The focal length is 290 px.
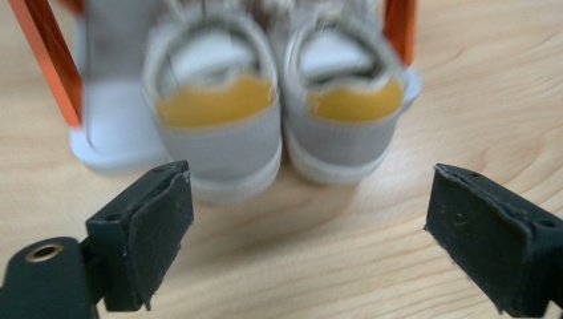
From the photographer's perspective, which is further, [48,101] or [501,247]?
[48,101]

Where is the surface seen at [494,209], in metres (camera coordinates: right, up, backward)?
(0.051, -0.012, -0.068)

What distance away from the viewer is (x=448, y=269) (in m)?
0.163

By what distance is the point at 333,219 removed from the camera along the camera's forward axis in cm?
17.2

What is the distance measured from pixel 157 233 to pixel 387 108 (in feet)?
0.348

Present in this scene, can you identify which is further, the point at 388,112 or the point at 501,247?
the point at 388,112

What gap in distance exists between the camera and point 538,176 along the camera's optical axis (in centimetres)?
19.8

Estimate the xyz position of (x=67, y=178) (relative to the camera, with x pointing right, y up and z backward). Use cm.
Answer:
(-12.9, -1.1, -17.1)

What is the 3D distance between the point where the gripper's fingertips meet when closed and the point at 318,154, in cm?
3.7

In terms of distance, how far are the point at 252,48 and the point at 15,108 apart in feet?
0.575

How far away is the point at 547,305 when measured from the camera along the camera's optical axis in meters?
0.062

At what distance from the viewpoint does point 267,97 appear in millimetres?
120

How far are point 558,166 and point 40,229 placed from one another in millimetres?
334

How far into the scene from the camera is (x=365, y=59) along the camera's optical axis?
144 mm

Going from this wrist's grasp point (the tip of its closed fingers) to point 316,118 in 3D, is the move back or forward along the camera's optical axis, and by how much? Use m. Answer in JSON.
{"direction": "forward", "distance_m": 0.018}

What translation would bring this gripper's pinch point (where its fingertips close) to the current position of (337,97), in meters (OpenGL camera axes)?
(0.015, 0.034, -0.011)

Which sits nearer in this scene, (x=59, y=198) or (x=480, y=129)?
(x=59, y=198)

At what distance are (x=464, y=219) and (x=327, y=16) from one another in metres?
0.118

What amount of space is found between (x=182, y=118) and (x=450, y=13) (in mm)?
299

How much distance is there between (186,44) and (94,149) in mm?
91

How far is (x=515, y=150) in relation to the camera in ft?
0.680

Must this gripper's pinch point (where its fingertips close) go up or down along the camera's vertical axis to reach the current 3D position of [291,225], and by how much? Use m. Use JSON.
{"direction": "down", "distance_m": 0.031}

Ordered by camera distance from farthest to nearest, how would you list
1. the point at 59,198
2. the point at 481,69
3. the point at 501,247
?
the point at 481,69, the point at 59,198, the point at 501,247

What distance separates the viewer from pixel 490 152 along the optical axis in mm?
205

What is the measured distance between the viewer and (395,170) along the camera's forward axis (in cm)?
19.2

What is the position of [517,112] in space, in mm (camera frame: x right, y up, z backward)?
(186, 38, -226)

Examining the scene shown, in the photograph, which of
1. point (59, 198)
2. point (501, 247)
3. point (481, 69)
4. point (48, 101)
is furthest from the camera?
point (481, 69)
